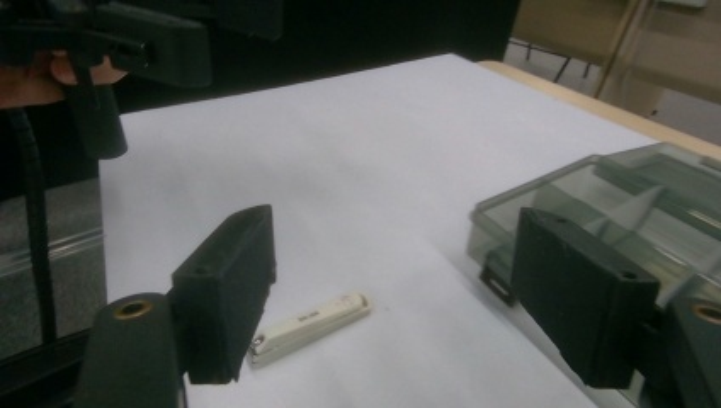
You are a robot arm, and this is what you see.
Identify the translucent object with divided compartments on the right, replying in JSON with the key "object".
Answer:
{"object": "compartment case"}
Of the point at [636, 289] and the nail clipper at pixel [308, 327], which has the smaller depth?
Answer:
point at [636, 289]
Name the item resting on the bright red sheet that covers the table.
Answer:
The sheet covering the table is white, not red, and a nail clipper is resting on it.
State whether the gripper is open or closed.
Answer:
It is open.
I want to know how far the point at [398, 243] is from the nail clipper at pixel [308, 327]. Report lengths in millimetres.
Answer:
86
